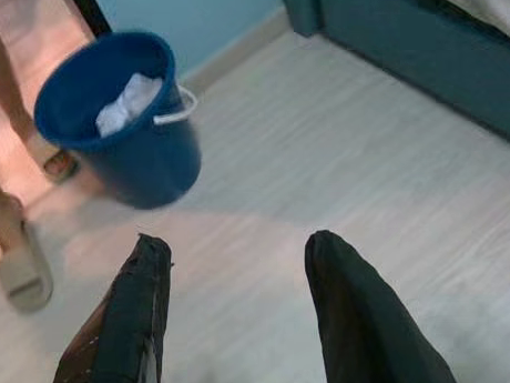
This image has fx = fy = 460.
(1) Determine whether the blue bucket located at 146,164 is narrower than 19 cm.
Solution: No
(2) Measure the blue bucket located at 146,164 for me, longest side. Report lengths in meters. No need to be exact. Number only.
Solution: 0.34
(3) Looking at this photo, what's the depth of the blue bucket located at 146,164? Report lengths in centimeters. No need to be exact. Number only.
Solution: 87
